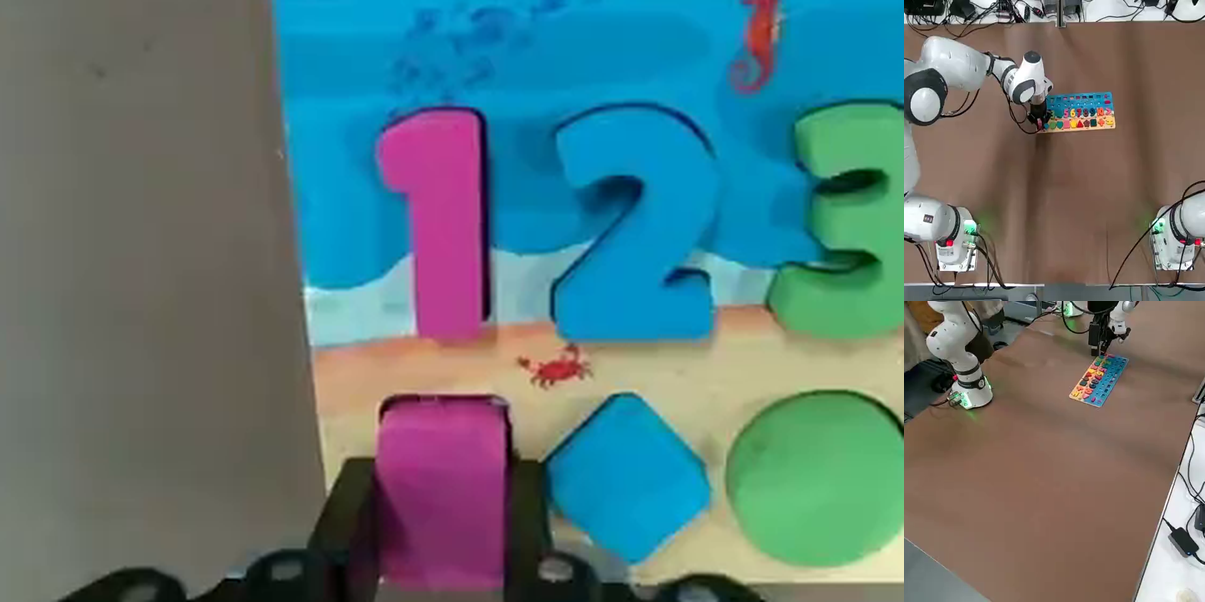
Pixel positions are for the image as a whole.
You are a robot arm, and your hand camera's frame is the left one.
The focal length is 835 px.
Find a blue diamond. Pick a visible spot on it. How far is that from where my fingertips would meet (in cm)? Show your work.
Where the fingertips would meet: at (446, 504), depth: about 15.6 cm
Blue diamond: at (633, 474), depth: about 14.5 cm
Forward = object depth - fingertip depth = 14.5 - 15.6 = -1.1 cm
Right of the fingertips: about 3.3 cm
Down from the fingertips: about -0.9 cm
Total distance = sqrt(forward^2 + right^2 + down^2) = sqrt((-1.1)^2 + 3.3^2 + (-0.9)^2) = 3.6 cm
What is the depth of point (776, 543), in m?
0.149
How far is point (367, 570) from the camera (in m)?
0.133
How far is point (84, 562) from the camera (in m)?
0.172
